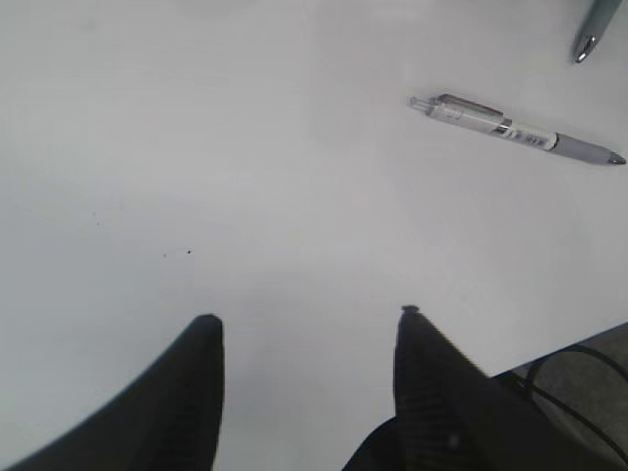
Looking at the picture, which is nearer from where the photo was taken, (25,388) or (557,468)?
(557,468)

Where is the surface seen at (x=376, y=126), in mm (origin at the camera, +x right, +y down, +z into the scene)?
(37, -64, 318)

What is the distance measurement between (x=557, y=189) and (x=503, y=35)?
0.10 meters

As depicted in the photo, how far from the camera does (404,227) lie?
0.33 m

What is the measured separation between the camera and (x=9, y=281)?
10.85 inches

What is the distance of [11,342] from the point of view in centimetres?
27.7

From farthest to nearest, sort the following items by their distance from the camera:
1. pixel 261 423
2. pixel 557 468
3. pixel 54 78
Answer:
pixel 261 423, pixel 54 78, pixel 557 468

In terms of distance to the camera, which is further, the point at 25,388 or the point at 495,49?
the point at 495,49

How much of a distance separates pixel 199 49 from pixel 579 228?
10.25 inches

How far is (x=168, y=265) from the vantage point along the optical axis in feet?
0.96

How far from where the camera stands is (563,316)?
1.165 feet

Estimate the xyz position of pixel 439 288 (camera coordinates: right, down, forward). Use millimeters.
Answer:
(76, 32, 333)

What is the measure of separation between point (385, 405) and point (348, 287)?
7.4cm

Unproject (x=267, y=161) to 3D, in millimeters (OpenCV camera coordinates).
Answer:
(-26, -42, 304)

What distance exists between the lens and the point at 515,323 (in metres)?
0.35

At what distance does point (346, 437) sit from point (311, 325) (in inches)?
2.68

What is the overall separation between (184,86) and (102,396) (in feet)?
0.56

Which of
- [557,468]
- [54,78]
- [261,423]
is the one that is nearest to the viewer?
[557,468]

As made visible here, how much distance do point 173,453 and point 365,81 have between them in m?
0.27

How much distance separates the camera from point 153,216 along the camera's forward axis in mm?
290

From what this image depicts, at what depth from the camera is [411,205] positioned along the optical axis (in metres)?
0.33

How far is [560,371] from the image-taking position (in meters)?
1.20

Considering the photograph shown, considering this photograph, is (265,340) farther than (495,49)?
No
